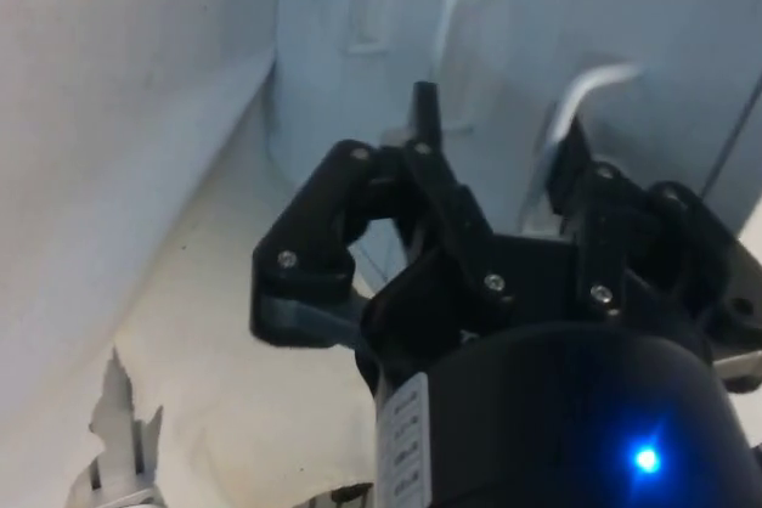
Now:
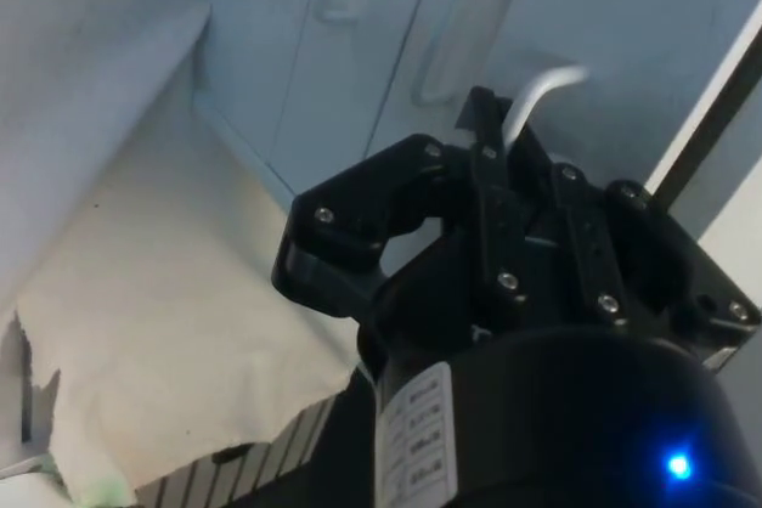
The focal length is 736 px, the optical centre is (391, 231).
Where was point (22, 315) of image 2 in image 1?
[121, 353]
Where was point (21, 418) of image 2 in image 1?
[132, 451]
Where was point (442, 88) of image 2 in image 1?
[460, 116]
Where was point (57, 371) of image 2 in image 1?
[160, 407]
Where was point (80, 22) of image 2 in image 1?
[147, 75]
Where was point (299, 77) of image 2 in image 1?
[346, 114]
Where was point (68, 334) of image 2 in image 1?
[168, 372]
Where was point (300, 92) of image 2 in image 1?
[348, 129]
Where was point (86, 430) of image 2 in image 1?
[193, 465]
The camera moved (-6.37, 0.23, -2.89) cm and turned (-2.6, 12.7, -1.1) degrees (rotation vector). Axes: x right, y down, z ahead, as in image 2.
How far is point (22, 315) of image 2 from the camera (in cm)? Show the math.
Same point in image 1: (121, 353)
Lens distortion: small
With the camera's turn undone = (121, 353) rotated by (2.6, -12.7, 1.1) degrees = (-84, 324)
Shift in x = -84 − 22 = -106 px
Pixels from centre = -84 − 391 = -475 px
Depth = (focal length × move right − pixels from centre × move ahead) ÷ shift = (736 × (-6.37) − (-475) × (-2.89)) ÷ (-106) = (-4688.32 − 1372.75) ÷ (-106) = -6061.07 ÷ (-106) = 57.2 cm
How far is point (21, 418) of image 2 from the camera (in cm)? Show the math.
Same point in image 1: (132, 451)
Lens distortion: small
With the camera's turn undone = (132, 451) rotated by (2.6, -12.7, 1.1) degrees = (-70, 430)
Shift in x = -70 − 21 = -91 px
Pixels from centre = -70 − 391 = -461 px
Depth = (focal length × move right − pixels from centre × move ahead) ÷ shift = (736 × (-6.37) − (-461) × (-2.89)) ÷ (-91) = (-4688.32 − 1332.29) ÷ (-91) = -6020.61 ÷ (-91) = 66.2 cm
